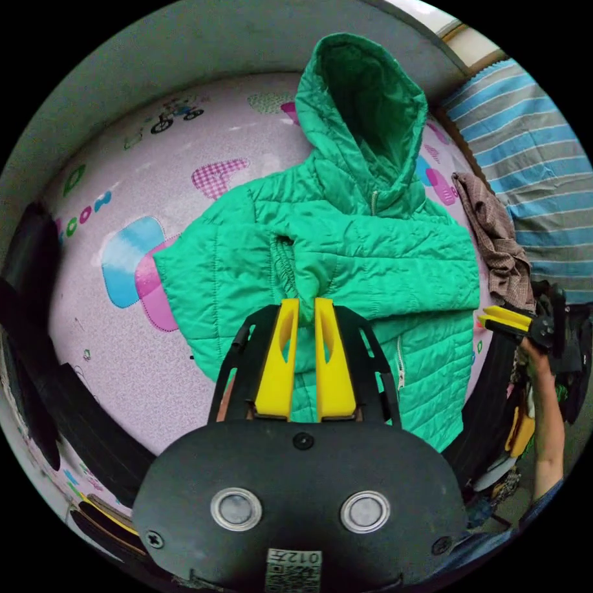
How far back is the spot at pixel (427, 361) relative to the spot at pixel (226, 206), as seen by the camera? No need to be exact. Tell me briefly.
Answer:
6 centimetres farther.
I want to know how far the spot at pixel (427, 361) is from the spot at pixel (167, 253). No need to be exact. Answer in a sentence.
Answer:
That's roughly 41 centimetres.
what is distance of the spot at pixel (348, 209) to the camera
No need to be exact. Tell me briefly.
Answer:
Looks like 23 centimetres.
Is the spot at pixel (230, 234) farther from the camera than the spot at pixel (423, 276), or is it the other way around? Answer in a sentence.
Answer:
That would be the spot at pixel (423, 276).
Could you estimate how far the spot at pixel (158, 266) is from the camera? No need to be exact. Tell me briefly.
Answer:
17 centimetres from the camera.
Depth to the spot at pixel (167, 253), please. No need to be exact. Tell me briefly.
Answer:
Somewhere near 17 centimetres.
